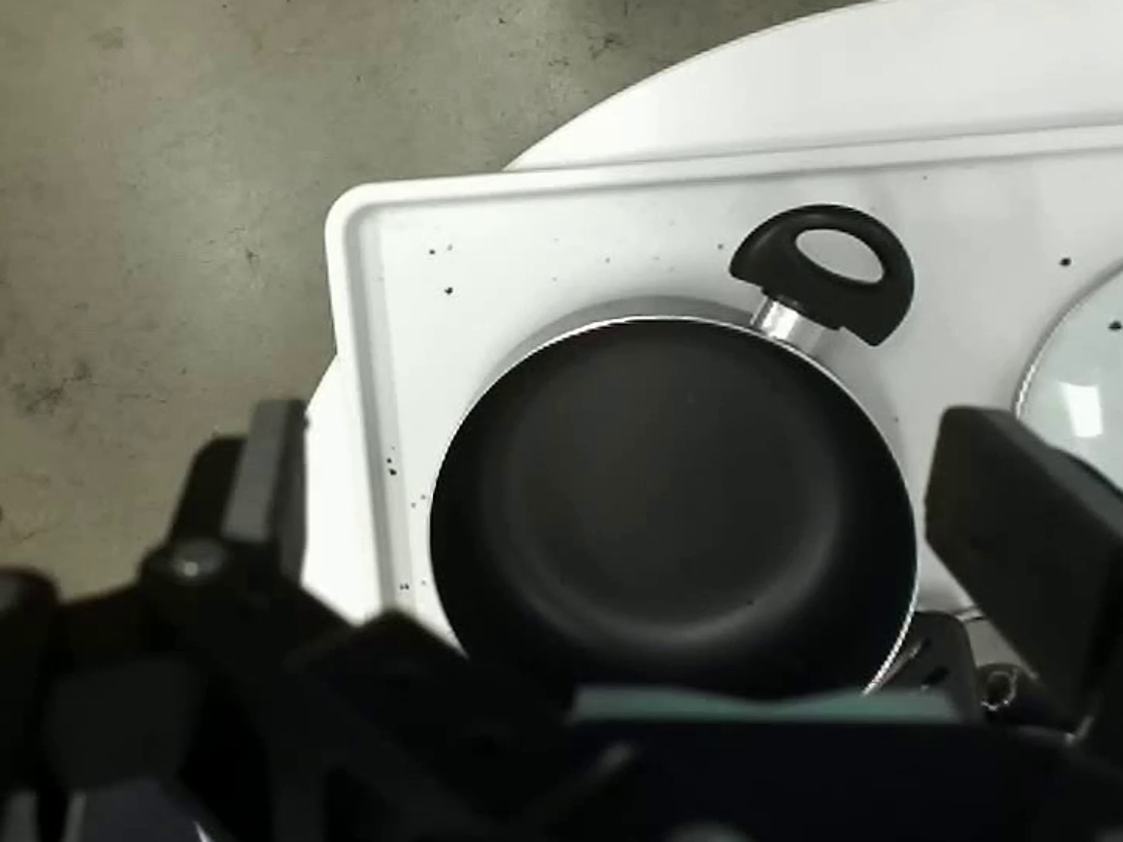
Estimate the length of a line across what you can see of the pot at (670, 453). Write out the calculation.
True size ≈ 24.0 cm
Edge pixels: (448, 456), (890, 450)
Size in the image = √((890 - 448)² + (456 - 450)²) = 442 px
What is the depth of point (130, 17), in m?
1.61
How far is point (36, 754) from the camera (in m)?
0.09
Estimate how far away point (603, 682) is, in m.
0.70
